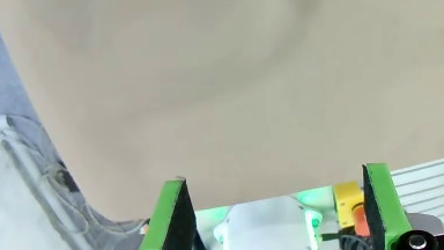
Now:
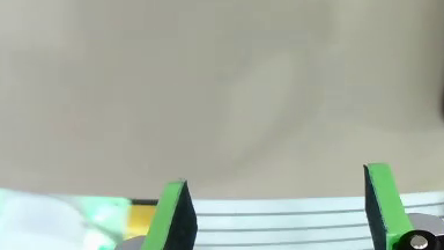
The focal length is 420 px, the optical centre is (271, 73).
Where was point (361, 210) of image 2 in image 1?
out of view
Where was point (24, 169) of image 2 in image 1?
[285, 182]
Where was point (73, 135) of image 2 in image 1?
[322, 151]
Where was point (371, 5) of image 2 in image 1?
out of view
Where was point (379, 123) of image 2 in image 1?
out of view
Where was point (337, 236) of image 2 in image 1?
out of view
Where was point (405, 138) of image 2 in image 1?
out of view
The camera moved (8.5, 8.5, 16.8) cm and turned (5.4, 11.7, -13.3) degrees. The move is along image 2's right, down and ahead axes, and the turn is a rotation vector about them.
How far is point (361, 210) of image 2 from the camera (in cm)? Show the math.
Same point in image 1: out of view, so can't triangulate
Depth by eye ~ 58.4 cm
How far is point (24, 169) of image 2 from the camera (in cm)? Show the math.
Same point in image 1: (285, 182)
Lens distortion: too large to triangulate
Depth by eye ~ 29.5 cm
